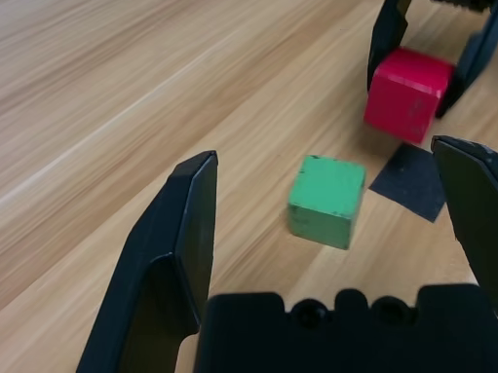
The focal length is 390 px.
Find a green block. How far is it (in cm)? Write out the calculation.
Pixel: (327, 200)
Endpoints: (314, 240), (335, 159)
Apparent span = sqrt((335 - 314)^2 + (240 - 159)^2) = 84 px
Physical span: about 5.4 cm
Depth = focal length * physical span / apparent span = 390 * 5.4 / 84 = 25.1 cm
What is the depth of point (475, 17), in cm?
41.3
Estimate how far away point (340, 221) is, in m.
0.227
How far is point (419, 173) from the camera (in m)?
0.285
